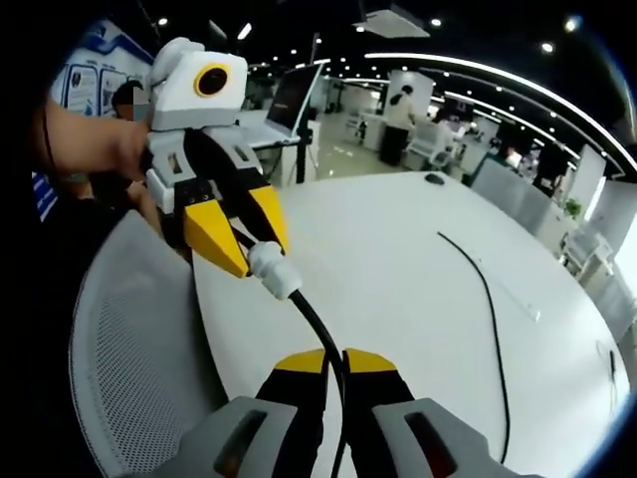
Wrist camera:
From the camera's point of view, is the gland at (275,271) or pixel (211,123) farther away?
pixel (211,123)

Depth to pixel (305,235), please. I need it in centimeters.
~45 centimeters

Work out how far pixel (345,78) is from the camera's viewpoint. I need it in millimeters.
~4682 millimeters

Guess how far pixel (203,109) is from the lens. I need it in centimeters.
~12 centimeters

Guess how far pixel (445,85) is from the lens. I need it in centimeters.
~403 centimeters

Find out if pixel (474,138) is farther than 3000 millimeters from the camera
yep

